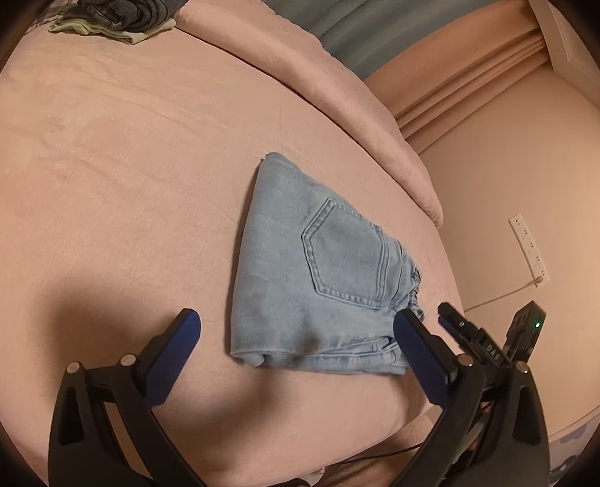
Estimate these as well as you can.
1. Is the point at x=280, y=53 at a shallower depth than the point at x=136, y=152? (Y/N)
N.
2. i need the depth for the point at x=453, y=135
1231mm.
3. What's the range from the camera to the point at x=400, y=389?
245mm.
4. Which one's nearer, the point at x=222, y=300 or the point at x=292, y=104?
The point at x=222, y=300.
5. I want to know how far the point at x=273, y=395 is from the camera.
147mm.
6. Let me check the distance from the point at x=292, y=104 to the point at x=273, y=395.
437mm.
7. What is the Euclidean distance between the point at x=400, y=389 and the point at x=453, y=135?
1652mm.
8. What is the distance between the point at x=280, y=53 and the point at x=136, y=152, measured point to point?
359mm.
